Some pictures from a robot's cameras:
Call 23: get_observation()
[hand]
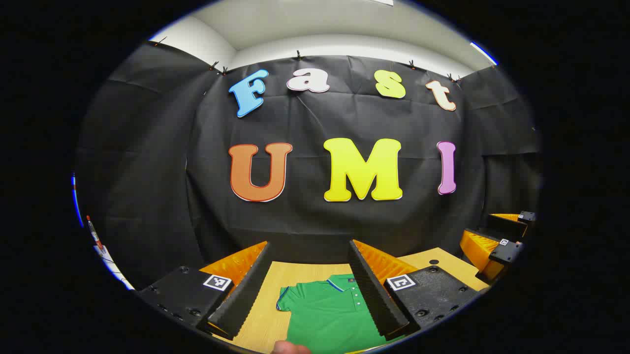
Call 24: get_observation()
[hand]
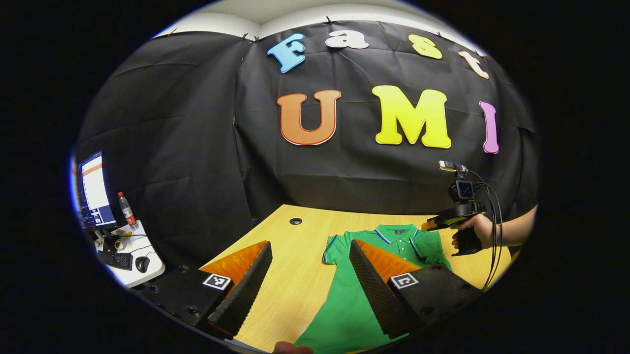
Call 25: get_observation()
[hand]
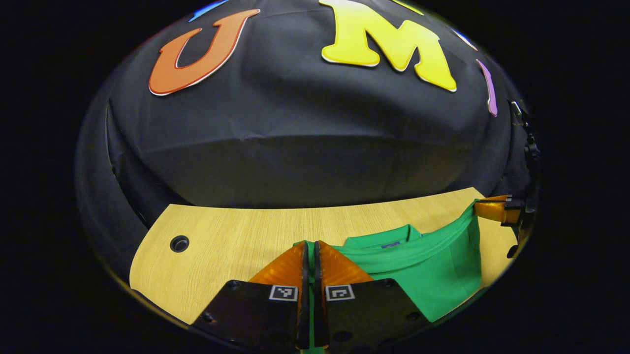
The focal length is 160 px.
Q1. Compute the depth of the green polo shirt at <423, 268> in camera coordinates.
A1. about 16.7 centimeters

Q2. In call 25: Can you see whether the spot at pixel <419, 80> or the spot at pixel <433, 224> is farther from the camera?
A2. the spot at pixel <433, 224>

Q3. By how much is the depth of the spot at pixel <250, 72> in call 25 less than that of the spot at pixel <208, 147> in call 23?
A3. 44.7 centimeters

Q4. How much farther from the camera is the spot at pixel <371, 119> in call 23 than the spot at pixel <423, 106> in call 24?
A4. 19.2 centimeters

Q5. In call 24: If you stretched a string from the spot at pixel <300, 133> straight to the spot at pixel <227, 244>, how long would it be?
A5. about 74.1 centimeters

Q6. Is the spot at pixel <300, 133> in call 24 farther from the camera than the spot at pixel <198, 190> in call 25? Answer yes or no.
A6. yes

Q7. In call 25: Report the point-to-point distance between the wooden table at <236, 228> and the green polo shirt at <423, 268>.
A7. about 35.5 centimeters

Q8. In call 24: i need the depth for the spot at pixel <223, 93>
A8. about 58.0 centimeters

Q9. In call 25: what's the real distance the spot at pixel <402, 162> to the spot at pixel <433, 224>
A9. about 18.3 centimeters

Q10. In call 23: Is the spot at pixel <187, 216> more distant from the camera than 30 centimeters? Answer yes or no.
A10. yes

